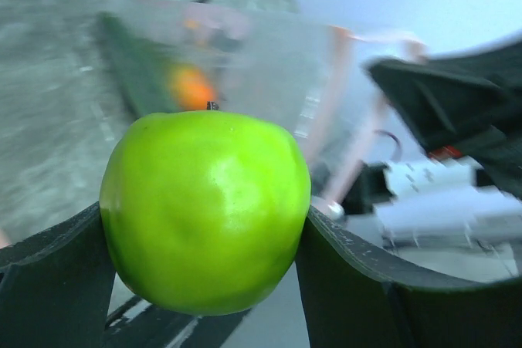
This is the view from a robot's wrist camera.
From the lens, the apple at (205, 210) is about 9.6 centimeters away.
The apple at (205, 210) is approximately 6.9 centimeters in width.
